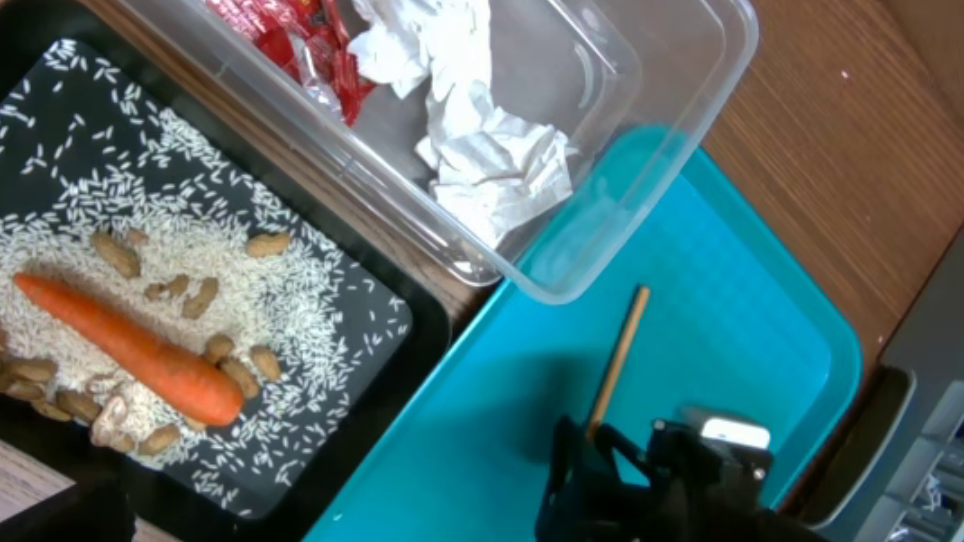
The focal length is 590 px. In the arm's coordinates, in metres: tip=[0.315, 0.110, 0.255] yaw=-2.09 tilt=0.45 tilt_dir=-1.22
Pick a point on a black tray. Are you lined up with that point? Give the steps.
Black tray: pixel (38, 18)
Spot straight below the gripper: (276, 304)
Gap right in the picture ≈ -0.113 m
Gap up in the picture ≈ 0.145 m
Picture right, in the arm's axes = (cos(yaw), sin(yaw)) = (cos(-2.09), sin(-2.09)) = (-0.496, -0.868)
Picture up, in the arm's axes = (-sin(yaw), cos(yaw)) = (0.868, -0.496)
Move = gap right × picture right + gap up × picture up = -0.113 × (-0.496, -0.868) + 0.145 × (0.868, -0.496) = (0.182, 0.026) m
Goal = tip + move = (0.315, 0.110) + (0.182, 0.026) = (0.497, 0.136) m
Length of the move = √(0.182² + 0.026²) = 0.184 m
Lined up (within 0.02 m)? 0.184 ≥ 0.02, so no
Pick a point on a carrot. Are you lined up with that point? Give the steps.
Carrot: pixel (186, 380)
Spot straight below the gripper: (276, 304)
Gap right in the picture ≈ -0.050 m
Gap up in the picture ≈ -0.035 m
Picture right, in the arm's axes = (cos(yaw), sin(yaw)) = (cos(-2.09), sin(-2.09)) = (-0.496, -0.868)
Picture up, in the arm's axes = (-sin(yaw), cos(yaw)) = (0.868, -0.496)
Move = gap right × picture right + gap up × picture up = -0.050 × (-0.496, -0.868) + (-0.035) × (0.868, -0.496) = (-0.006, 0.061) m
Goal = tip + move = (0.315, 0.110) + (-0.006, 0.061) = (0.309, 0.171) m
Length of the move = √((-0.006)² + 0.061²) = 0.061 m
Lined up (within 0.02 m)? 0.061 ≥ 0.02, so no
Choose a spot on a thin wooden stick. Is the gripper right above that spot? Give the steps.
Thin wooden stick: pixel (631, 325)
Spot straight below the gripper: (276, 304)
Gap right in the picture ≈ 0.242 m
Gap up in the picture ≈ -0.021 m
Picture right, in the arm's axes = (cos(yaw), sin(yaw)) = (cos(-2.09), sin(-2.09)) = (-0.496, -0.868)
Picture up, in the arm's axes = (-sin(yaw), cos(yaw)) = (0.868, -0.496)
Move = gap right × picture right + gap up × picture up = 0.242 × (-0.496, -0.868) + (-0.021) × (0.868, -0.496) = (-0.138, -0.200) m
Goal = tip + move = (0.315, 0.110) + (-0.138, -0.200) = (0.177, -0.090) m
Length of the move = √((-0.138)² + (-0.200)²) = 0.243 m
Lined up (within 0.02 m)? 0.243 ≥ 0.02, so no
